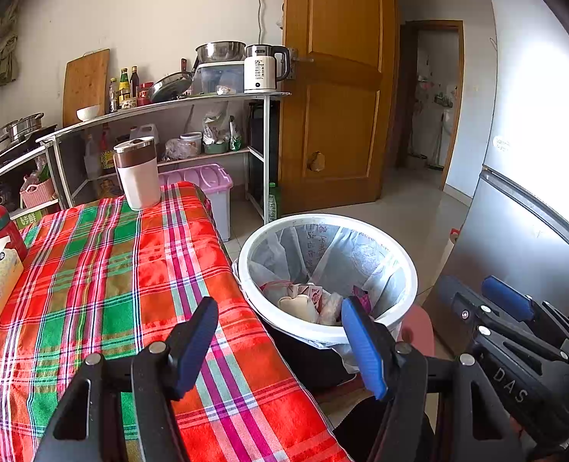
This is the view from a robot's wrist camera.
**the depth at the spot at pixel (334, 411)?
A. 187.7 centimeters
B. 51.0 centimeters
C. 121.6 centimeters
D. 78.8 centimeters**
B

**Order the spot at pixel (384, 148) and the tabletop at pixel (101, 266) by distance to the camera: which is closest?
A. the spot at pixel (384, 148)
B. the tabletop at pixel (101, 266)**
B

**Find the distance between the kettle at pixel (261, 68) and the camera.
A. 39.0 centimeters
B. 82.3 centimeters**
B

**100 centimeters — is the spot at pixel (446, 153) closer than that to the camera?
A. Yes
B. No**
B

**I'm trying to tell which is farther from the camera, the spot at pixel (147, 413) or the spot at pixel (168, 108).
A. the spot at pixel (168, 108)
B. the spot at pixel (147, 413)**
A

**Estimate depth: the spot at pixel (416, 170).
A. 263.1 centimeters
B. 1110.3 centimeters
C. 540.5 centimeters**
A

